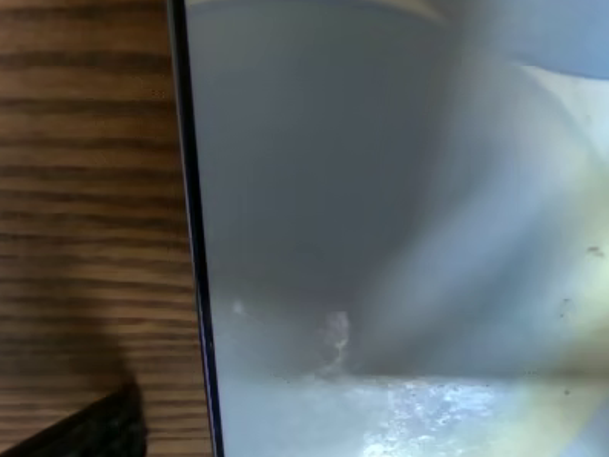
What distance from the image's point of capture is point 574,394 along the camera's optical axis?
0.08 meters

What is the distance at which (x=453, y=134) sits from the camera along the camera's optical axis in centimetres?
6.1

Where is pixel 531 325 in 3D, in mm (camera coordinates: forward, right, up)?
(71, 34, -15)

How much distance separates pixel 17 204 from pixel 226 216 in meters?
0.04

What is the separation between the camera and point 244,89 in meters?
0.06

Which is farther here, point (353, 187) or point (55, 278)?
point (55, 278)

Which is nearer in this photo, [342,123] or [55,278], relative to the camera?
[342,123]

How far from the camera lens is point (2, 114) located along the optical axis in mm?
78

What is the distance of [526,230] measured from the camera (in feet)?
0.21

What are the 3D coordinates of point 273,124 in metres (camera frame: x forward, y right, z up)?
(0.064, -0.004, 0.013)

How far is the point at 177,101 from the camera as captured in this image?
0.07m

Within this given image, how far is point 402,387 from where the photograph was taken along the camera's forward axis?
3.09 inches

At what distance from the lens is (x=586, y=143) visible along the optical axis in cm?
6.0

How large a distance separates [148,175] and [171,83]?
0.048ft

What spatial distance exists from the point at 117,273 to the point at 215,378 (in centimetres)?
2.4

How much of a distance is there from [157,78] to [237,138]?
0.02m

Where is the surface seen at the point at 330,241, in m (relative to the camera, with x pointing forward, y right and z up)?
(0.069, 0.004, -0.002)

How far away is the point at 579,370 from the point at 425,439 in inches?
1.11

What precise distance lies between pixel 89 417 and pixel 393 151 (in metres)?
0.07

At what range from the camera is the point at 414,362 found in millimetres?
76
